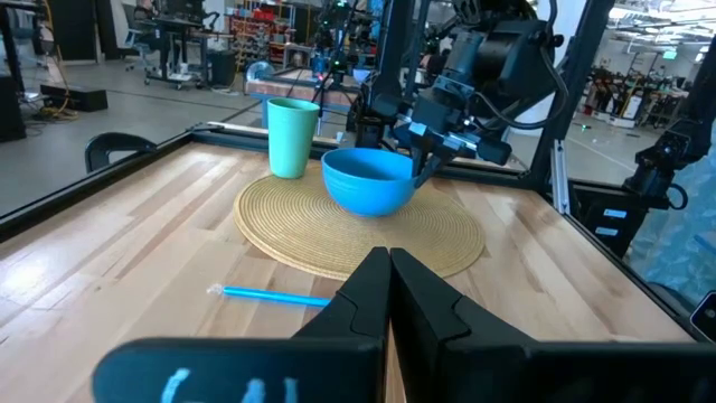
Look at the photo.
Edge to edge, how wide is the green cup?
7.1 cm
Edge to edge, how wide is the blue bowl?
12.9 cm
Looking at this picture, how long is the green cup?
13.8 cm
